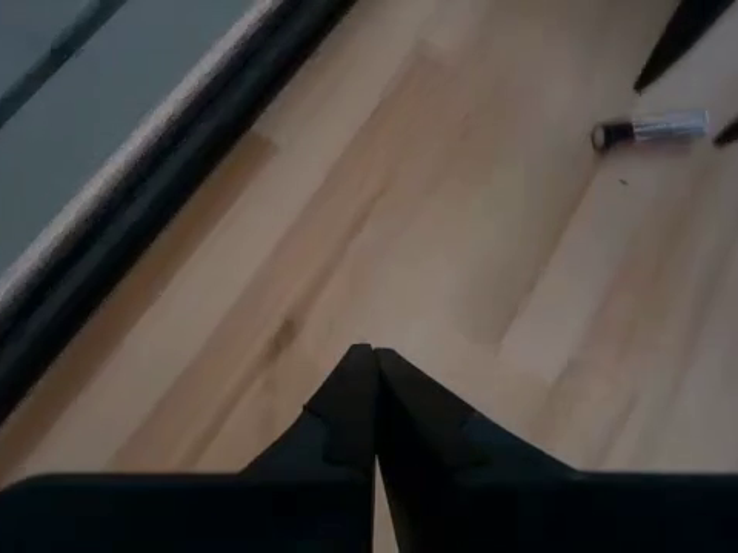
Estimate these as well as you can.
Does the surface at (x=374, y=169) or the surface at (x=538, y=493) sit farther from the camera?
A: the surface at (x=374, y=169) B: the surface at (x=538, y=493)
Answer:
A
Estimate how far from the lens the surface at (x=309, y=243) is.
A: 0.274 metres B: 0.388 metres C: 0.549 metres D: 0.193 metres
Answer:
D
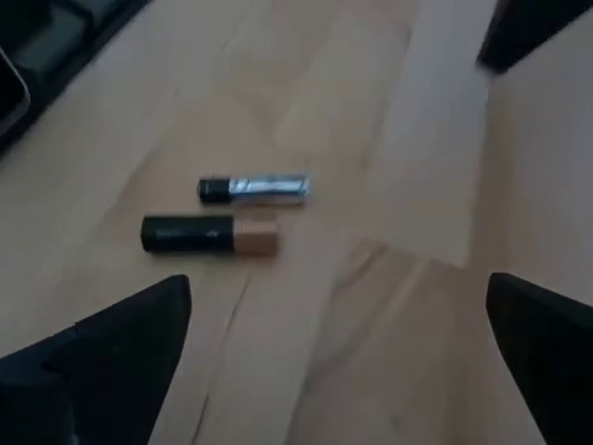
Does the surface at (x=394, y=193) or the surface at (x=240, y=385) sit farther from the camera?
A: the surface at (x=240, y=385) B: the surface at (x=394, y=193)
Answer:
B
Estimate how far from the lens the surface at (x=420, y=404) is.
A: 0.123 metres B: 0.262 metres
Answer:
A
